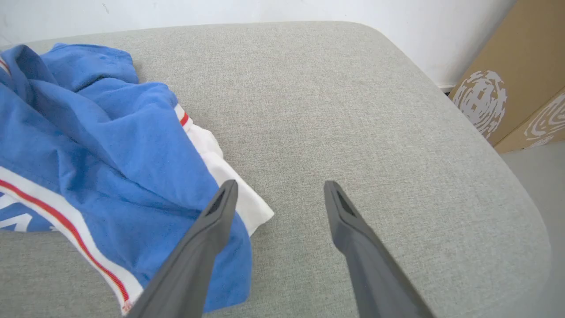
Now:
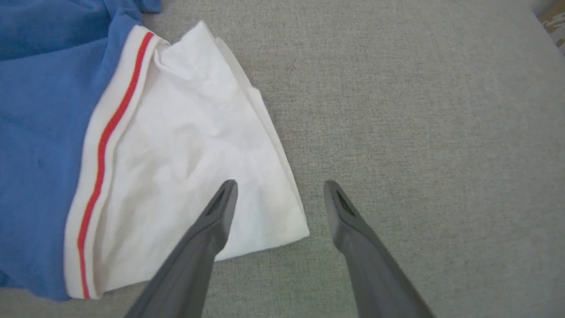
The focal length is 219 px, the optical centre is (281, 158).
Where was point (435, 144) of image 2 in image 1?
[352, 186]
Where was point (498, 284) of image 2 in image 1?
[421, 295]
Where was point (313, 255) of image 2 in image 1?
[262, 284]
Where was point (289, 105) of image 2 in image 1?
[241, 167]
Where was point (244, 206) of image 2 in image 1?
hidden
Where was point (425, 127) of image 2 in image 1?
[343, 175]
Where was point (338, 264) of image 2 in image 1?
[283, 289]
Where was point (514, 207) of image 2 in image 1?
[422, 228]
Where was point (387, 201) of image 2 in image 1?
[318, 233]
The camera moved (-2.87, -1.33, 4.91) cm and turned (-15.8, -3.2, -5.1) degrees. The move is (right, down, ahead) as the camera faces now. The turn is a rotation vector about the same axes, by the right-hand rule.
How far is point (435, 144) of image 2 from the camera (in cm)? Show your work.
Same point in image 1: (352, 186)
Lens distortion: small
Without the rotation = (352, 186) rotated by (15.8, 3.2, 5.1) degrees = (366, 132)
Shift in x = 366 - 435 = -69 px
Pixels from centre = 366 - 281 = 85 px
Depth = (focal length * move right - pixels from centre * move ahead) / shift = (219 * (-2.87) - 85 * 4.91) / (-69) = (-628.53 - 417.35) / (-69) = -1045.88 / (-69) = 15.2 cm
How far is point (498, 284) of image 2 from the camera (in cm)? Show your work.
Same point in image 1: (421, 295)
Lens distortion: too large to triangulate
Estimated depth ≈ 13.0 cm
